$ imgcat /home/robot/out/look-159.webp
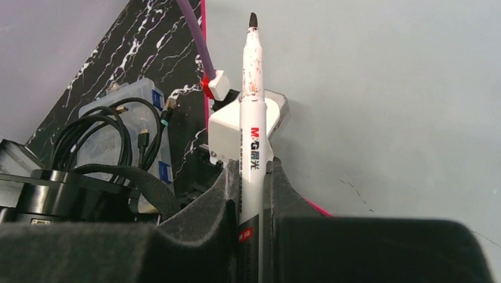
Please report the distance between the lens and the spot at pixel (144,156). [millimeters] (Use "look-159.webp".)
roughly 434 mm
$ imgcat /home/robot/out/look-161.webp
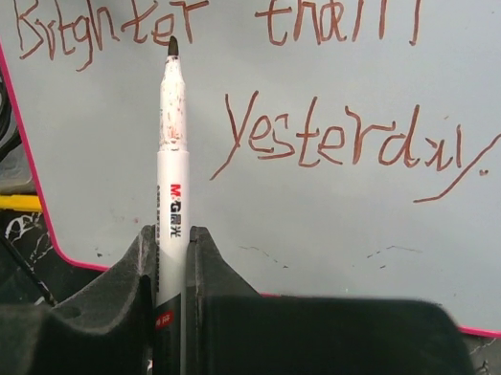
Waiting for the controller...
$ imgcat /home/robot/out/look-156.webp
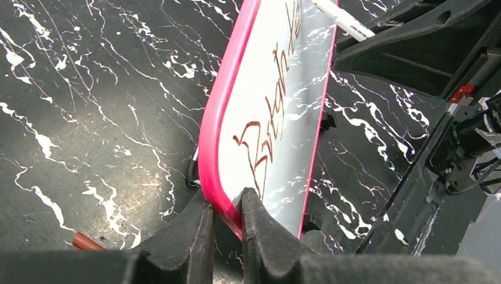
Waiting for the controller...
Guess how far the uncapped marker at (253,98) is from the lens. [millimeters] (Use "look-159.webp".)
roughly 120 mm
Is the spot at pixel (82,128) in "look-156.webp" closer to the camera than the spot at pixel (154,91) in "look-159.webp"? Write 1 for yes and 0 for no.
1
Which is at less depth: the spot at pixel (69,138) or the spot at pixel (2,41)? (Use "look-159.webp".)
the spot at pixel (69,138)
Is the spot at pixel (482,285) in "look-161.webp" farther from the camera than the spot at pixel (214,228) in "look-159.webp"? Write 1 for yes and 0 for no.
1
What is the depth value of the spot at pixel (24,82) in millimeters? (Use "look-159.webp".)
roughly 633 mm
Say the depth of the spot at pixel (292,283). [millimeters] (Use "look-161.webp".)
roughly 361 mm
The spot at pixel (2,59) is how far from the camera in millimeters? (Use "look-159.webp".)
roughly 592 mm
